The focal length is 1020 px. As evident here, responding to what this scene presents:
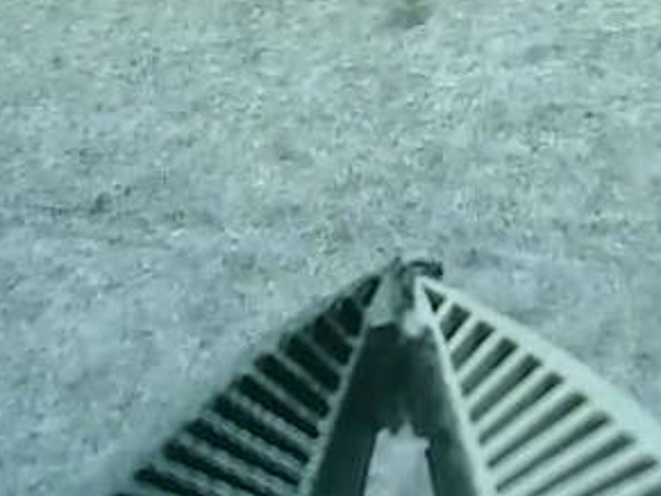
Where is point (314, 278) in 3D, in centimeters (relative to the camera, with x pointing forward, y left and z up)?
(23.4, 0.3, -0.7)

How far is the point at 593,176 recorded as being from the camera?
233 mm

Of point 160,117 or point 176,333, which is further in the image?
point 160,117

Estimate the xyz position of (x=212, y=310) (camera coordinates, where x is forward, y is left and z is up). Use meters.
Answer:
(0.236, 0.026, -0.013)

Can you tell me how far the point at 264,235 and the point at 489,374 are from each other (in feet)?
0.45

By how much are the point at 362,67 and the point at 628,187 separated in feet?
0.26

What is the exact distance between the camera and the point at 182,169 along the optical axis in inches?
10.20

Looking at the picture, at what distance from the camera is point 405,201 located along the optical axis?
24.0cm

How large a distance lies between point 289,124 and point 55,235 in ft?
0.20

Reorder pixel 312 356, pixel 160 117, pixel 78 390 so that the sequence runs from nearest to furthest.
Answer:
pixel 312 356, pixel 78 390, pixel 160 117

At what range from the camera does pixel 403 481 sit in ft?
0.67

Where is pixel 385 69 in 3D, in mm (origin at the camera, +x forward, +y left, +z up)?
(263, -14, 46)

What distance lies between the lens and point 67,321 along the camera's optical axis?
0.795 feet

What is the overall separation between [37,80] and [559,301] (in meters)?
0.16

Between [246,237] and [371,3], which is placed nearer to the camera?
[246,237]

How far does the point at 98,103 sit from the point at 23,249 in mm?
45

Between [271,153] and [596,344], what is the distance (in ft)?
0.31

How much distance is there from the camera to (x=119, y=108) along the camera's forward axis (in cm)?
27.5

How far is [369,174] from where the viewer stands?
9.70 inches

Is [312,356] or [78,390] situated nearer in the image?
[312,356]

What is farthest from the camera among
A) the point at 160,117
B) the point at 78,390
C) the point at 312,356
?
the point at 160,117

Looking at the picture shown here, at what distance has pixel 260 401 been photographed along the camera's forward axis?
10.8 centimetres

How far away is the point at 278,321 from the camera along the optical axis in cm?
23.0
